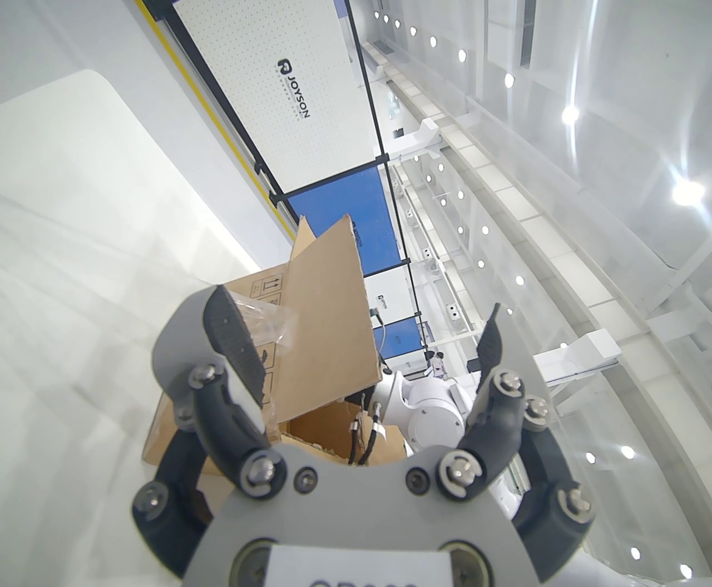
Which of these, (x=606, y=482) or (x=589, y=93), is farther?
(x=606, y=482)

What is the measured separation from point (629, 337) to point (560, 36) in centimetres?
497.1

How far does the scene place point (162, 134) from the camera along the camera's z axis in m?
1.35

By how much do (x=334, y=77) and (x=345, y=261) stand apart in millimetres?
2268

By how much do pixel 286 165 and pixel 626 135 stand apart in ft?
15.84

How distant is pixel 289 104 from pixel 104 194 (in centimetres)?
220.1

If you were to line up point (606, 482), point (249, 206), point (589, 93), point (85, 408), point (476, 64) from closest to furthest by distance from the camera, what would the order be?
point (85, 408) → point (249, 206) → point (589, 93) → point (606, 482) → point (476, 64)

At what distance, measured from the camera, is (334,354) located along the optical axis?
10.20 inches

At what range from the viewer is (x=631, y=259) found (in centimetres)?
402.8

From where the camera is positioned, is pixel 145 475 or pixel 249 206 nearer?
pixel 145 475

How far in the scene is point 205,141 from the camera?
1719 mm

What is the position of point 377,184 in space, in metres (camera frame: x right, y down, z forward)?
(0.156, -1.087, 2.646)

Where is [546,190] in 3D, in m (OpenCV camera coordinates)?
(3.697, -2.070, 5.185)

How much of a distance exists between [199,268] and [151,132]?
4.570 ft

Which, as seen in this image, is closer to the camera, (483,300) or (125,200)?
(125,200)

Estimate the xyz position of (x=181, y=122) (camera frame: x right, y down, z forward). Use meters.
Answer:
(-1.089, -1.034, 1.527)

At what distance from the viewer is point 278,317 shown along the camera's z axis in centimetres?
31.7

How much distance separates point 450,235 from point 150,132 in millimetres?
7356

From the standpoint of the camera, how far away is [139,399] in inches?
11.07

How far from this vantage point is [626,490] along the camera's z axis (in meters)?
4.20

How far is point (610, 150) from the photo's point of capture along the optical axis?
12.517ft

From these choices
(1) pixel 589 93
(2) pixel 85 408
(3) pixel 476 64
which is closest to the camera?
(2) pixel 85 408

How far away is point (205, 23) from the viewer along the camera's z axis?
5.166 ft
